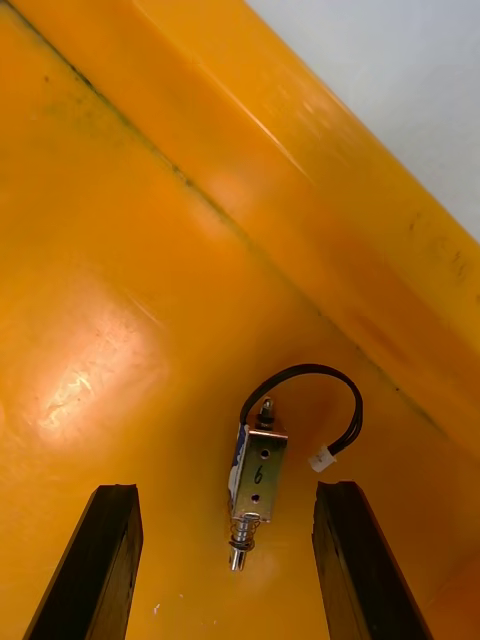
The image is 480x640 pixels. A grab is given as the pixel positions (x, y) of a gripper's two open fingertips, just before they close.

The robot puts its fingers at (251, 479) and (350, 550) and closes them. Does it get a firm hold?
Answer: No

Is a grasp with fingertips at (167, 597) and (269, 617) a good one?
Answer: No

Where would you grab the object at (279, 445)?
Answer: [[196, 471], [300, 492]]

